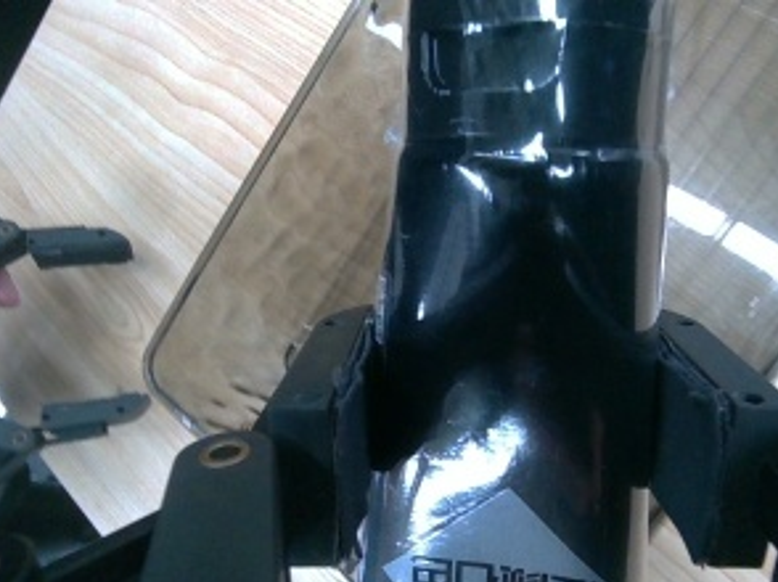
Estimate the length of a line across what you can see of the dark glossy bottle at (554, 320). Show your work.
Actual span ~ 4.0 cm
Endpoints: (378, 307), (653, 328)
Apparent span = sqrt((653 - 378)**2 + (328 - 307)**2) = 276 px
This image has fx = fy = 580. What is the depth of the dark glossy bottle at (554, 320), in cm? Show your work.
Depth = focal length * actual span / apparent span = 580 * 4.0 / 276 = 8.4 cm
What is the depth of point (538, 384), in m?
0.08
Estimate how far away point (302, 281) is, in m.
0.24
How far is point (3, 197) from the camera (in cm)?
34.2
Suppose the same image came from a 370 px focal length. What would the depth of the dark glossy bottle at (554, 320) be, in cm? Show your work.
Depth = focal length * actual span / apparent span = 370 * 4.0 / 276 = 5.4 cm
